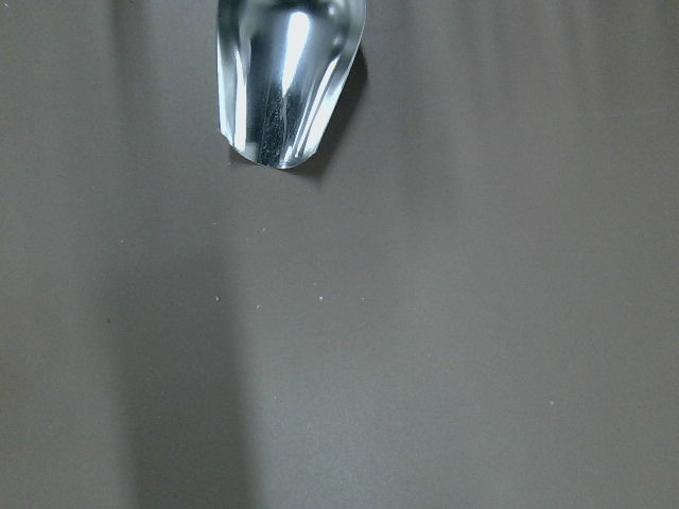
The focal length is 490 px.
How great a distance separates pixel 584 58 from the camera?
0.364 meters

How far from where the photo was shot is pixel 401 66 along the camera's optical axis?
35.9cm

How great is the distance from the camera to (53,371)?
34.9cm

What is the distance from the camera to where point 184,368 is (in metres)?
0.353

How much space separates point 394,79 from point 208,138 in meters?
0.142

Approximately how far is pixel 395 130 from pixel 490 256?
0.379 ft

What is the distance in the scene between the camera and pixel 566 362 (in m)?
0.363

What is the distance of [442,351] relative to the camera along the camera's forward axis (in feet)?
1.181

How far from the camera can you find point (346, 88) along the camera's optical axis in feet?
1.172

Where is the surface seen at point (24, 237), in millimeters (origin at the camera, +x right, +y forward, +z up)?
(-225, 349, 11)

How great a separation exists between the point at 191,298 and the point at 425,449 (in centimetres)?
20.3

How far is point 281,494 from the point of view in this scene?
355mm

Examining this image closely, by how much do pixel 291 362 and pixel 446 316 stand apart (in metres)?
0.118

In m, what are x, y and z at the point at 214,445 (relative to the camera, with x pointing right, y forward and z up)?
(-0.091, 0.353, -0.139)

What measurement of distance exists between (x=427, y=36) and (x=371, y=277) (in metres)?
0.181

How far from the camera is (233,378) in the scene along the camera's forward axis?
0.354 m

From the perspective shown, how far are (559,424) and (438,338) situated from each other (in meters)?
0.111

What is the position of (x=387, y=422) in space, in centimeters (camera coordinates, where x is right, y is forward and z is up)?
(3.4, 35.8, -12.4)
